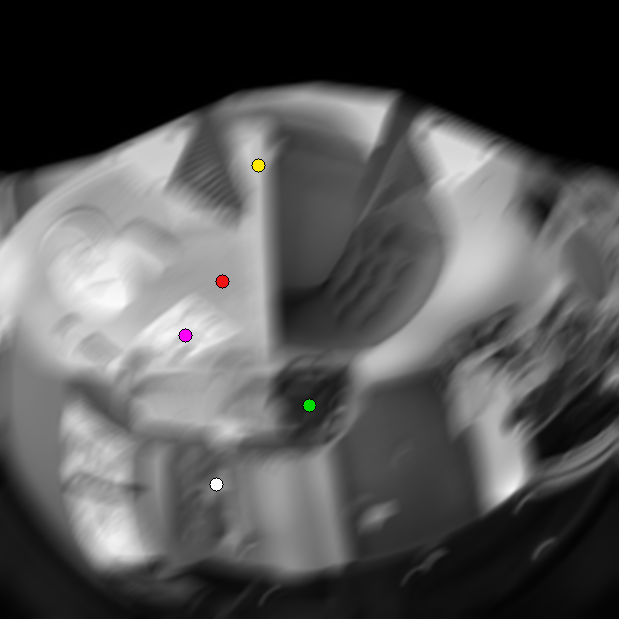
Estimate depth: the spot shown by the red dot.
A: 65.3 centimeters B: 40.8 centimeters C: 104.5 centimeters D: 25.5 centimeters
B
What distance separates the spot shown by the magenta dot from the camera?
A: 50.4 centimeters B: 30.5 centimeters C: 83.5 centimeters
A
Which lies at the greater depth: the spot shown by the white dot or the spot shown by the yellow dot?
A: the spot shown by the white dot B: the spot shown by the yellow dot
A
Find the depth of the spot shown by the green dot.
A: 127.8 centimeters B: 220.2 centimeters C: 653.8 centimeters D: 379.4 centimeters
A
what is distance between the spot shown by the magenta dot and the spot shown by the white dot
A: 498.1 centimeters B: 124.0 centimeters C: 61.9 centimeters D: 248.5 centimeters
D
